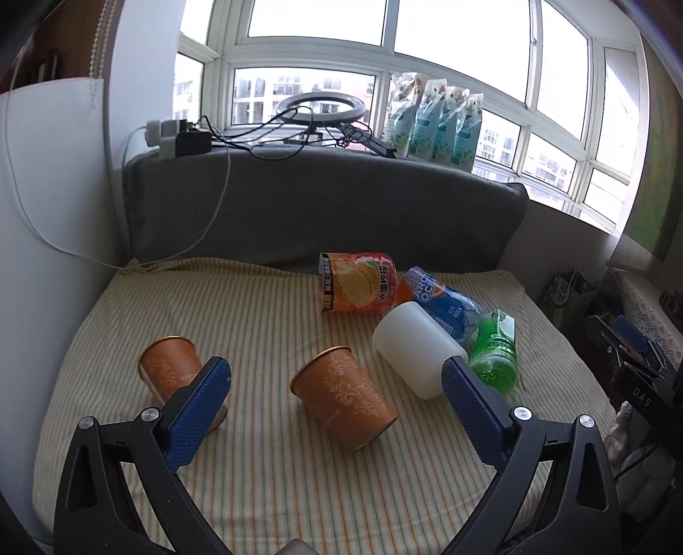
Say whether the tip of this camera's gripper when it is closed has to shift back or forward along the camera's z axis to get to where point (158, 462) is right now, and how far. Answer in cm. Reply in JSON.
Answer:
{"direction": "back", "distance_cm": 8.7}

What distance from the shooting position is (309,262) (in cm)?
46.2

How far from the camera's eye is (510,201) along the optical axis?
1.483ft

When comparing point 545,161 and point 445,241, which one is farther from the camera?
point 545,161

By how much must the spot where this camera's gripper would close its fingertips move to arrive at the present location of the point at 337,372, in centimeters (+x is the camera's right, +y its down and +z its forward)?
(0.1, 4.0, 8.2)

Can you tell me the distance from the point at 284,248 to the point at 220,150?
206 mm

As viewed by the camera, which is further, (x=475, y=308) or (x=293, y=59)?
(x=293, y=59)

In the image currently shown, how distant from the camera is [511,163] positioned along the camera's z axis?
1162 mm

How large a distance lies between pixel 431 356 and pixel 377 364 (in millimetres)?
81

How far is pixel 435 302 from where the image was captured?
329mm

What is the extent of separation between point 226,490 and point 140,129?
63.6cm

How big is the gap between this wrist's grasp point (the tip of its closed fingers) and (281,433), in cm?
14.5

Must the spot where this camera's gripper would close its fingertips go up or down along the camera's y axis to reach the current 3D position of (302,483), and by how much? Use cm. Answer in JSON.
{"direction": "down", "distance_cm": 13.7}

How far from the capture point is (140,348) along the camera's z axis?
25.8cm

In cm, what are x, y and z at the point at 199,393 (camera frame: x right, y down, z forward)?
(-5.0, 4.0, 8.0)

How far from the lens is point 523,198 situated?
17.75 inches

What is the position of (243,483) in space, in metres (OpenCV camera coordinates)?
(-0.080, 0.171, 0.167)

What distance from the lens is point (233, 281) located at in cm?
39.0

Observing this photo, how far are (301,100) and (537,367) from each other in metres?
0.863

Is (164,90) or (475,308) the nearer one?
(475,308)

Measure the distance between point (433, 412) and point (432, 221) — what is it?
1.130ft

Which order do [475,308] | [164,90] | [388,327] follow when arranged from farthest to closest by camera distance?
1. [164,90]
2. [475,308]
3. [388,327]

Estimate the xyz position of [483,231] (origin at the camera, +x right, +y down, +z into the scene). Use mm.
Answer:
(311, -111, 489)

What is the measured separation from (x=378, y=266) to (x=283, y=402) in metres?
0.196

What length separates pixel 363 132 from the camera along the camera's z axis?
46.5cm

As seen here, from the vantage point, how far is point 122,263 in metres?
0.409

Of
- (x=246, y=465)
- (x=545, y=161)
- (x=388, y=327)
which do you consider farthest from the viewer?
(x=545, y=161)
